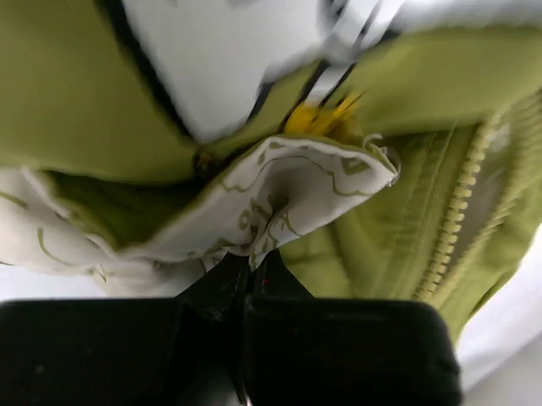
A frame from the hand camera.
> In this picture, how far from the camera is the cream printed fabric @ [287, 191], in mm?
~117 mm.
> In this picture, how far from the camera is the surface at [155, 206], in mm?
~109 mm.
> In this picture, how far from the camera is the surface at [296, 328], in mm?
~32 mm.
> In this picture, how far from the camera is the surface at [43, 130], in mm?
~82 mm.
> In this picture, how far from the camera is the surface at [104, 335], in mm?
~32 mm.
> In this picture, how far from the camera is the surface at [231, 270], in mm?
~101 mm.
